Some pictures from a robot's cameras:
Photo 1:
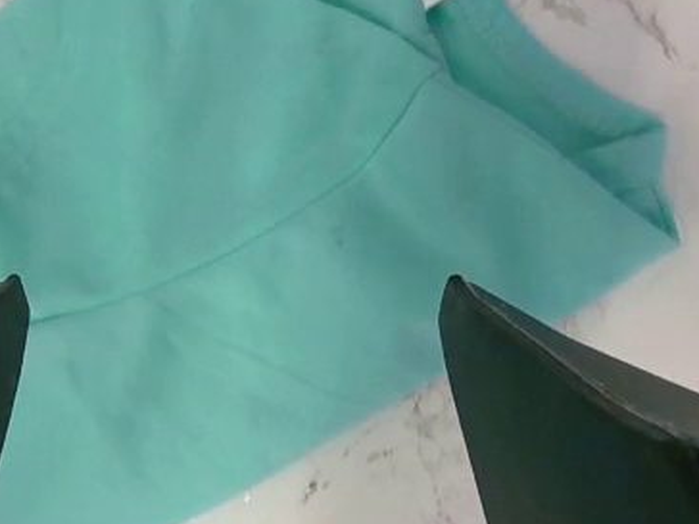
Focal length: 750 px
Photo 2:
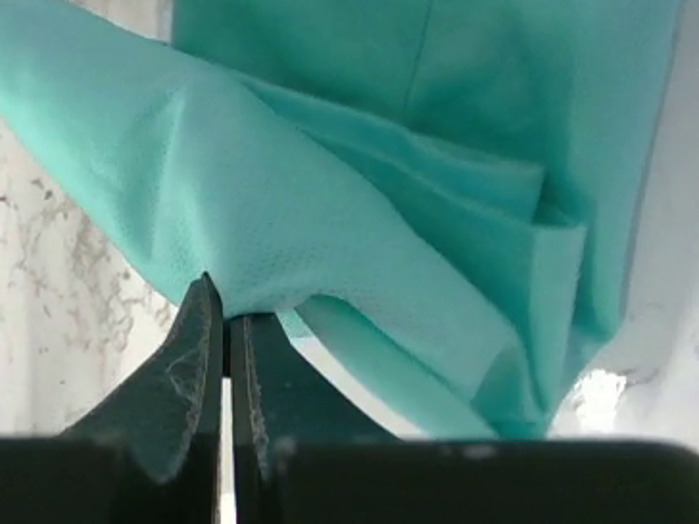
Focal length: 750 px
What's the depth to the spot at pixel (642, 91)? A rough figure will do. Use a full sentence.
Seen from the camera, the spot at pixel (642, 91) lies at a depth of 187 mm.
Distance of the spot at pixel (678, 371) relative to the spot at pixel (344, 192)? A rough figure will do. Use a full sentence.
The segment joining the spot at pixel (344, 192) and the spot at pixel (678, 371) has a length of 111 mm.
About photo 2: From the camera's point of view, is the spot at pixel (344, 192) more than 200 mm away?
nope
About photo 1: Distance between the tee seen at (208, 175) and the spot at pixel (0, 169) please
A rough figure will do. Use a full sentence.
The straight-line distance between the tee seen at (208, 175) and the spot at pixel (0, 169) is 90 mm.
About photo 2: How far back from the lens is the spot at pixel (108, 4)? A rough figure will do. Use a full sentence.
The image puts the spot at pixel (108, 4) at a depth of 361 mm.
